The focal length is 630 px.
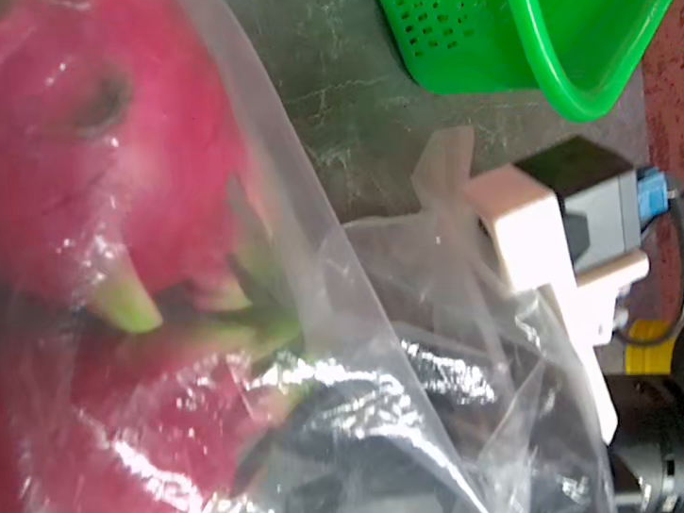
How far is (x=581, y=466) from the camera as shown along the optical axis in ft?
0.698

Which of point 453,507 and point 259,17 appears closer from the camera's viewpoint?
point 453,507

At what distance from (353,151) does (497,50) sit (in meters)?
0.086

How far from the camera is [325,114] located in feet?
1.088

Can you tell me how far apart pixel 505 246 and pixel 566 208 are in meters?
0.020

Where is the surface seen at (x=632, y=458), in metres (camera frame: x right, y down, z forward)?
(0.104, 0.069, 0.242)

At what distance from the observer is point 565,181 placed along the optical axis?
0.204 m

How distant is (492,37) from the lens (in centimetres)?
32.8

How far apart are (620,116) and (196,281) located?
631 millimetres

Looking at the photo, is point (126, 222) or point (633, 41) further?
point (633, 41)

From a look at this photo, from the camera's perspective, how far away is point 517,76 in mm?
340

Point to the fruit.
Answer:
(43, 122)

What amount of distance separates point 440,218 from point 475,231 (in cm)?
1.6

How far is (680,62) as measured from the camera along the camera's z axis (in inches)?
29.96

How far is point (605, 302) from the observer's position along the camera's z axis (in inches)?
8.43

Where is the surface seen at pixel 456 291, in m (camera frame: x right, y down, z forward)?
(0.036, 0.011, 0.214)

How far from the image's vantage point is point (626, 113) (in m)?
0.678
